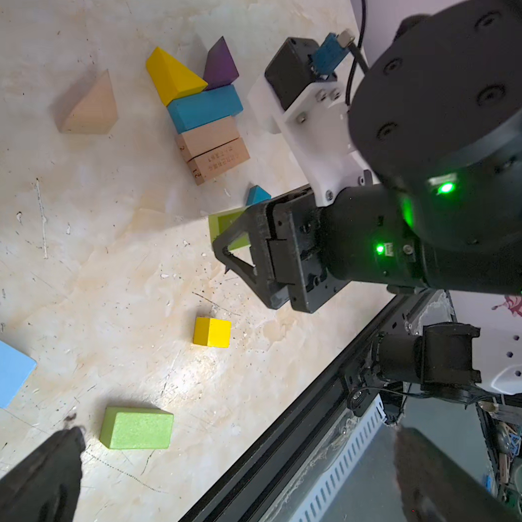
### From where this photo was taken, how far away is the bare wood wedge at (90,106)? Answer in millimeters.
roughly 261 mm

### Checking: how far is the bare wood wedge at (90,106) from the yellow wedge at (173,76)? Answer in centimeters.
roughly 9.1 cm

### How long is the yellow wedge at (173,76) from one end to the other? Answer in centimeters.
roughly 5.1 cm

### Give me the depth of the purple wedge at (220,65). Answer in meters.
roughly 0.357 m

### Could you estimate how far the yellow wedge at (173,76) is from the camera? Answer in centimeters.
roughly 31.3 cm

